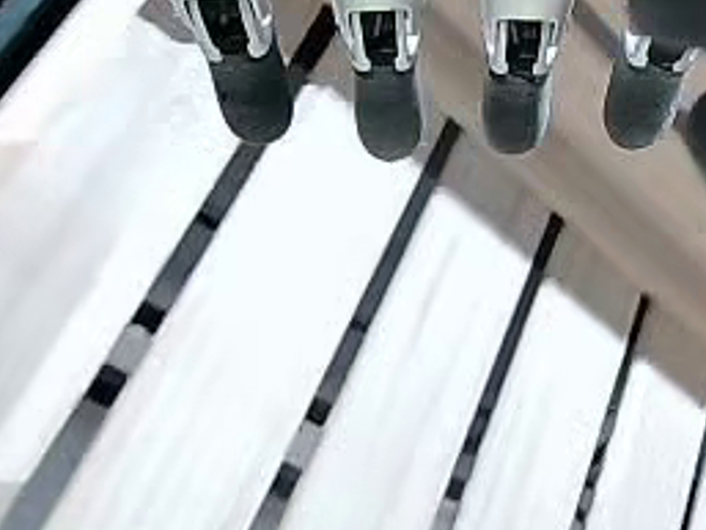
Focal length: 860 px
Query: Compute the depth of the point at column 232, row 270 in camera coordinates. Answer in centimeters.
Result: The point at column 232, row 270 sits about 35.6 centimetres away.
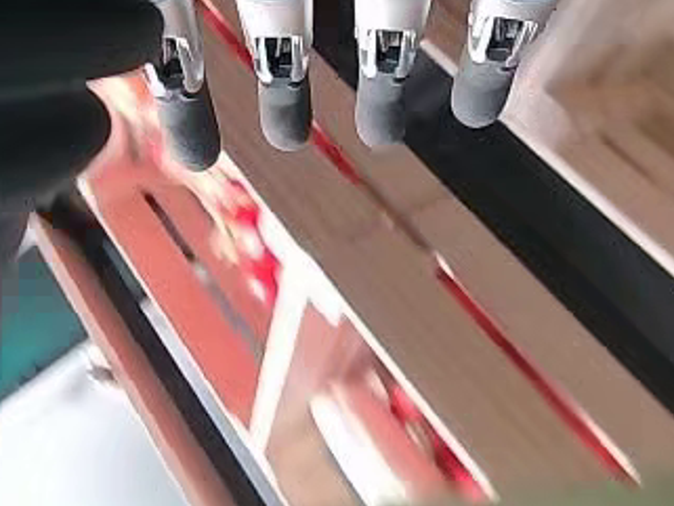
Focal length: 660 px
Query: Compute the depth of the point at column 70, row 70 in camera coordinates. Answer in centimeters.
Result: The point at column 70, row 70 sits about 6.6 centimetres away.
